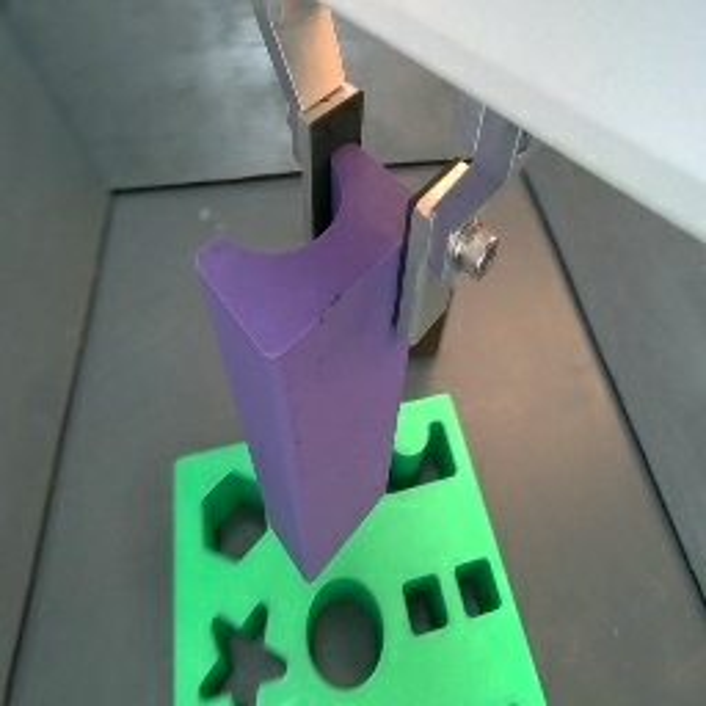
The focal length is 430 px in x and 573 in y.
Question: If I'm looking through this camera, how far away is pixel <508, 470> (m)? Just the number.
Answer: 0.394

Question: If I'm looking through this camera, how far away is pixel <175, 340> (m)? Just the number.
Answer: 0.449

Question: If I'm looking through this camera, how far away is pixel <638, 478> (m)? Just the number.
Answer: 0.392

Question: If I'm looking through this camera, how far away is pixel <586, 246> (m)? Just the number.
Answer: 0.485

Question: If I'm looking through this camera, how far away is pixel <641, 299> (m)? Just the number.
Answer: 0.432

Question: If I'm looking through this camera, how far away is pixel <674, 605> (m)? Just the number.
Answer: 0.345

